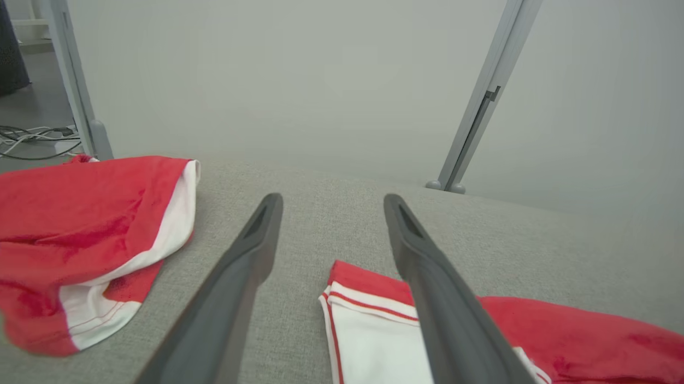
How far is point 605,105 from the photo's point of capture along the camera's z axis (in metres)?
0.58

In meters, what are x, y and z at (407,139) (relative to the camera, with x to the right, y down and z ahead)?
(0.162, -0.129, 0.662)

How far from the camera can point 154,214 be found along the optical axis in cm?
23.5

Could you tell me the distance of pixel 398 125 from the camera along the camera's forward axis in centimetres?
64.5

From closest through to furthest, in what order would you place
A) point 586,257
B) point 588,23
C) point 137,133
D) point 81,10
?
point 586,257
point 588,23
point 81,10
point 137,133

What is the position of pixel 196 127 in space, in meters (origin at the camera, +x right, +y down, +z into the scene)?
(-0.384, -0.169, 0.693)

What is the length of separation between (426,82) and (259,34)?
1.258 feet

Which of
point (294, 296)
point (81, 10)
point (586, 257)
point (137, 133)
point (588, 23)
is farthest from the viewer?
point (137, 133)

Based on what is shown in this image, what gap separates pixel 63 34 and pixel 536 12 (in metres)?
1.10

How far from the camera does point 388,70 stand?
0.58 metres

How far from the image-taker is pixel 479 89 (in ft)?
1.94

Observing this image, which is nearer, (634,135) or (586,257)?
(586,257)

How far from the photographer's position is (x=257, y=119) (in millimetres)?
667

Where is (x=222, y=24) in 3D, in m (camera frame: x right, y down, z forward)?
(-0.261, -0.366, 0.562)

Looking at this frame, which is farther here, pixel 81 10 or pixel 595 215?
pixel 595 215

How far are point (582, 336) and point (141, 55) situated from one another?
896 mm

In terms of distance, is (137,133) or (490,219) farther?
(137,133)

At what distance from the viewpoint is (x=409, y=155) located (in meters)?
0.68

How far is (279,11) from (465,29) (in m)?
0.39

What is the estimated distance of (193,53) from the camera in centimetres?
59.6

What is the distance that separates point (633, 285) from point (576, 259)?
6.2 cm

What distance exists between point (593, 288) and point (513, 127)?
46.2 centimetres

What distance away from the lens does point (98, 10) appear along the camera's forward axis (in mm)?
561
